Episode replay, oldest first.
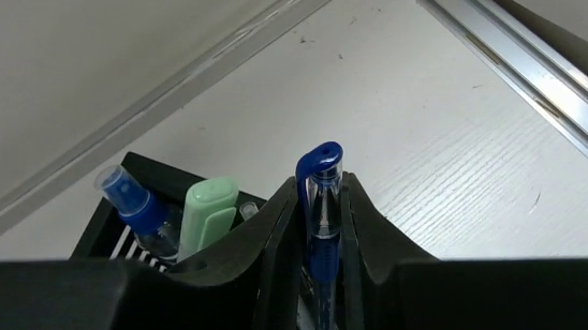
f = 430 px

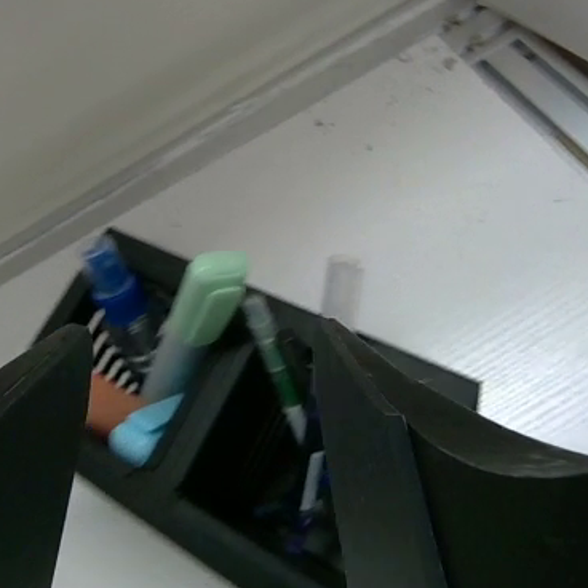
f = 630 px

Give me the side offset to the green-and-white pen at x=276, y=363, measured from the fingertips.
right 0.027 metres

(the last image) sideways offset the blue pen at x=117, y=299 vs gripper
left 0.043 metres

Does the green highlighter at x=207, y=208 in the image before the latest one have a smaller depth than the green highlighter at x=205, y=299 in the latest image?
yep

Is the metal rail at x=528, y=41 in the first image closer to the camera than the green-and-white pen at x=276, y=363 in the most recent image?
nope

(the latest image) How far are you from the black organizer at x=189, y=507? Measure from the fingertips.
0.120 metres

